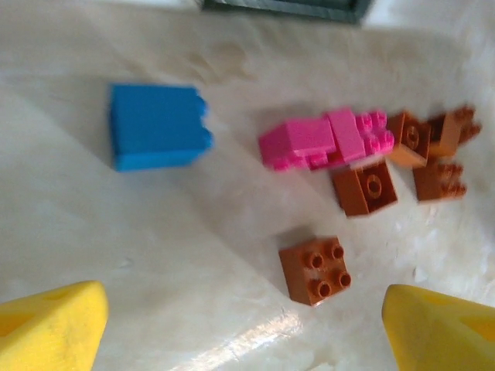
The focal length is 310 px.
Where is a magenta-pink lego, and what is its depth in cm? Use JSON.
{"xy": [302, 142], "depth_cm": 16.5}
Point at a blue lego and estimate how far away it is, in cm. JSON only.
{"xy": [157, 129], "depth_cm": 13.1}
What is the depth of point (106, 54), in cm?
15.7
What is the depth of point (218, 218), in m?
0.170
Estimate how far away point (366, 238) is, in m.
0.217
